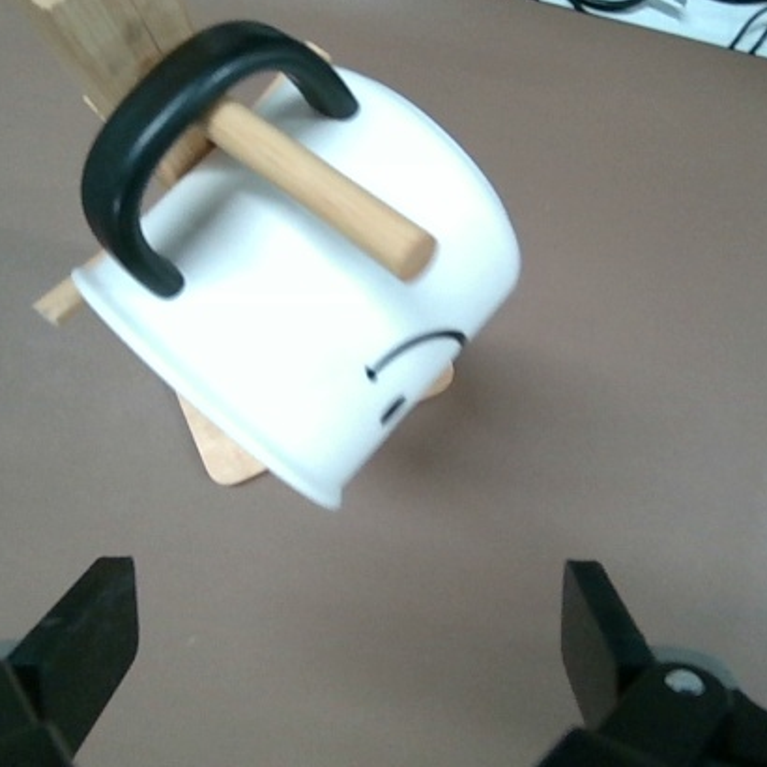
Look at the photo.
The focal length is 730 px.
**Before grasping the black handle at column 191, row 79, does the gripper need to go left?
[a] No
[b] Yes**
[b] Yes

